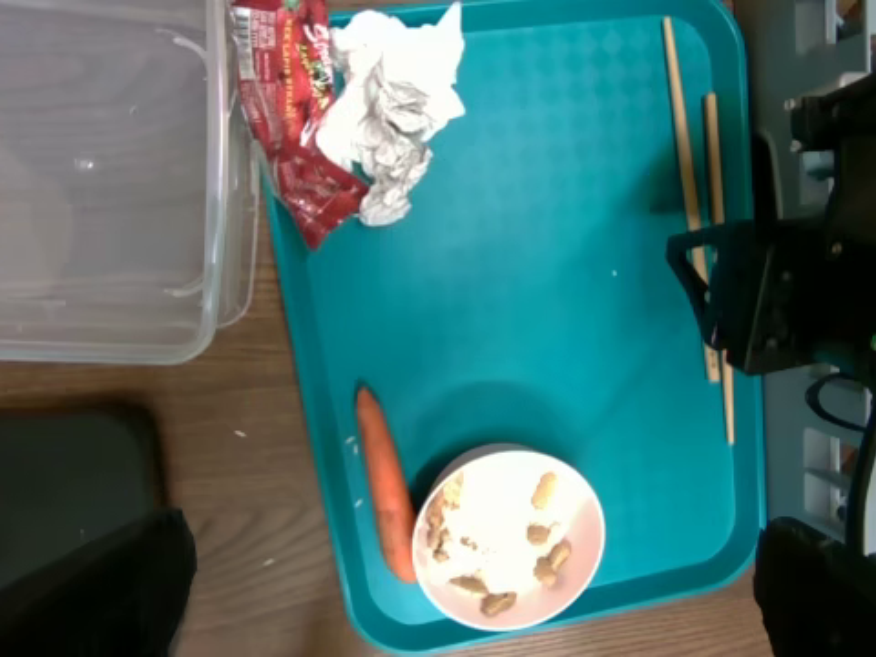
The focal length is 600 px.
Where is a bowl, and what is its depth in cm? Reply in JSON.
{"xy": [500, 471], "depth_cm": 39.0}
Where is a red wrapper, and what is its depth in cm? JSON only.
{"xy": [281, 26], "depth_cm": 30.8}
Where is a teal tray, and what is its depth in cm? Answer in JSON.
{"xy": [500, 309], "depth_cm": 38.5}
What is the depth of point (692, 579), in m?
0.433
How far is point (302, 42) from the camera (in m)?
0.318
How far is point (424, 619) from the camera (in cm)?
41.3
